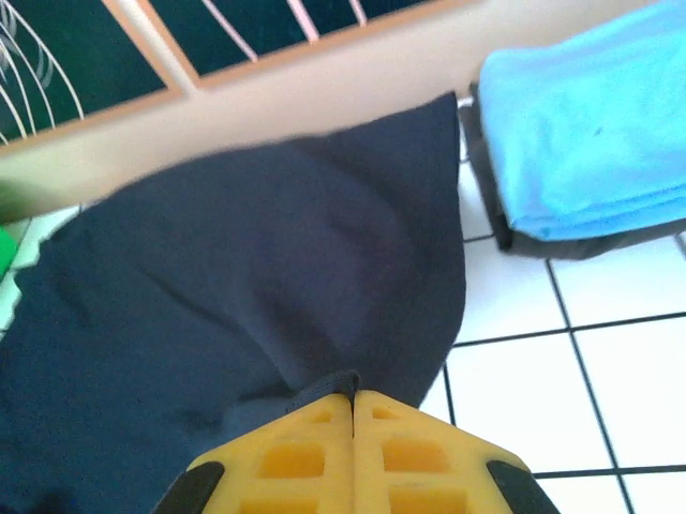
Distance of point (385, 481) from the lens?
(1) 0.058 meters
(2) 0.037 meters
(1)
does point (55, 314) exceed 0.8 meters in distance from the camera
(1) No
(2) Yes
(1)
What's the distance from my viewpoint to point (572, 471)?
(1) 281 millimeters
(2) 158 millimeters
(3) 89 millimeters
(1)
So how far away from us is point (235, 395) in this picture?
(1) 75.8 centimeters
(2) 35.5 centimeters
(2)
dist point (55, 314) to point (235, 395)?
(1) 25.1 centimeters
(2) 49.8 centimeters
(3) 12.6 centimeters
(1)
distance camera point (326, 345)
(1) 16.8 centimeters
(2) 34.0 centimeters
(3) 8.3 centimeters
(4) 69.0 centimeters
(2)
